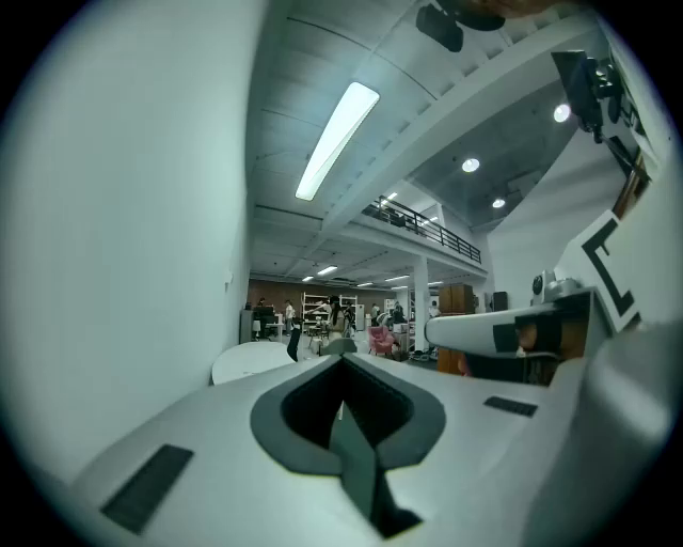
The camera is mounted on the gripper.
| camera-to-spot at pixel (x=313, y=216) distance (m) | 2.60 |
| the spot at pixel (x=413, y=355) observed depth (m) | 3.21 |
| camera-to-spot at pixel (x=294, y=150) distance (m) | 1.30 |
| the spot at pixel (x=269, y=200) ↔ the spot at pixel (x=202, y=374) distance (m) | 2.22 |
